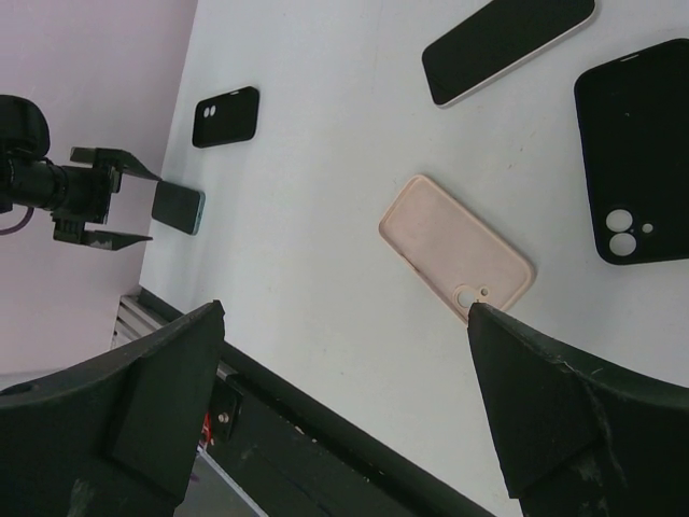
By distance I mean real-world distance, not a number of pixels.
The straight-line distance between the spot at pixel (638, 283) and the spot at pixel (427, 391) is 193 millimetres.
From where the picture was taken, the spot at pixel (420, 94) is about 422 millimetres away.
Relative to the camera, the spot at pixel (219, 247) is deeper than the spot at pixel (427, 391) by 232 millimetres.
